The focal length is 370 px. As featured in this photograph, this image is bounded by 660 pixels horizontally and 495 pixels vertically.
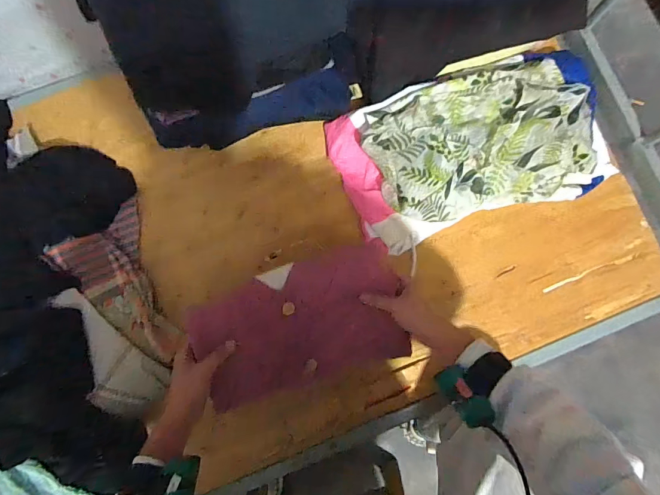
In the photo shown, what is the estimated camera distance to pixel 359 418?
2.281ft

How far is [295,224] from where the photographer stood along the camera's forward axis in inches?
28.83

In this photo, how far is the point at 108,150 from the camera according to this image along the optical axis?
0.744 metres

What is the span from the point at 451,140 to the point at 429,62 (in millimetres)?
147

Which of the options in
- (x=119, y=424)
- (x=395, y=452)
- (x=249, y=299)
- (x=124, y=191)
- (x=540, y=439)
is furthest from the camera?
(x=395, y=452)

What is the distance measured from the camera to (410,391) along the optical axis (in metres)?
0.694

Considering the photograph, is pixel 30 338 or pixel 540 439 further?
pixel 30 338

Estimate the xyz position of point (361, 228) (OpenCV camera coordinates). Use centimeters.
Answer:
(6.1, -3.7, 71.7)

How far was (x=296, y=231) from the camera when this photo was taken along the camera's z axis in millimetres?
730

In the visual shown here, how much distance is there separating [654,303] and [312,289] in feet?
2.220

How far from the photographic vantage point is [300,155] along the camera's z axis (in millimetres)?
745

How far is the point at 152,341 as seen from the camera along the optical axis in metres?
0.641

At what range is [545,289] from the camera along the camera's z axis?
718 mm

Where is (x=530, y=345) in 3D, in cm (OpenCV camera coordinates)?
(37.9, 18.5, 70.2)

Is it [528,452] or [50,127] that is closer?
[528,452]

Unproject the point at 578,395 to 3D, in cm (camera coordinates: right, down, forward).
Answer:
(72.8, 43.3, 108.7)

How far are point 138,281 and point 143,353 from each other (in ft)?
0.429

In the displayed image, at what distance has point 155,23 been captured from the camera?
0.549 m

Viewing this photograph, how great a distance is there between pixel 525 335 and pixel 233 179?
0.642 meters

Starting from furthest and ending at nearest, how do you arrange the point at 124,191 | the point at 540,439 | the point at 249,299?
the point at 124,191, the point at 249,299, the point at 540,439

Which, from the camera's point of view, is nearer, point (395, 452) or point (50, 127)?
point (50, 127)

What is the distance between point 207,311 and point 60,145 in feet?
1.561

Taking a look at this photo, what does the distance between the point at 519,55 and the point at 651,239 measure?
44.1cm
